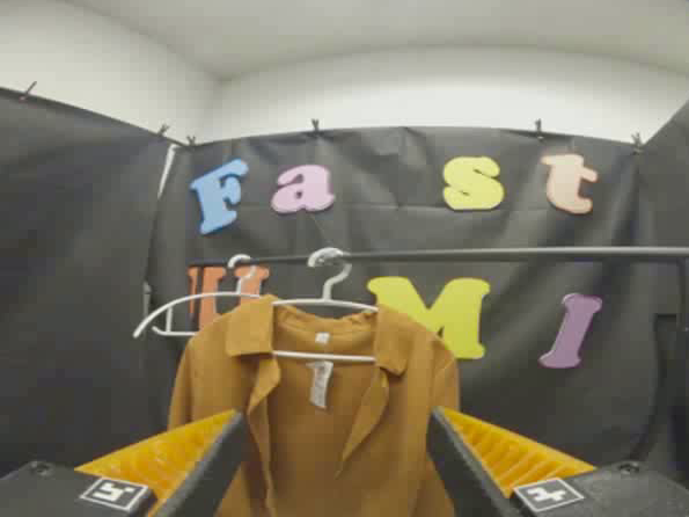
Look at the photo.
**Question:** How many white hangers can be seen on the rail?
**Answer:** There are two white hangers on the rail.

**Question:** Determine whether pixel (489, 122) is positioned at a distance of less than 0.66 m from the camera.
**Answer:** No

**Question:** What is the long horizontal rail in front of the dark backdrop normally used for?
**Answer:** It is normally used for hanging clothes.

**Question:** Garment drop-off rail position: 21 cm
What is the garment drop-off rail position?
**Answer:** The garment drop-off rail position is 21 cm.

**Question:** Find the real distance, not the image one, between pixel (521, 381) and the brown shirt at (322, 424). Answer in m.
**Answer:** 0.698 m

**Question:** Need the camera-distance difference: pixel (574, 386) minus the brown shirt at (322, 424). Answer in m.
**Answer:** 0.331 m

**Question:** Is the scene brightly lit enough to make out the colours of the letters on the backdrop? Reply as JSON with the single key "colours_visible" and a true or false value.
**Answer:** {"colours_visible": true}

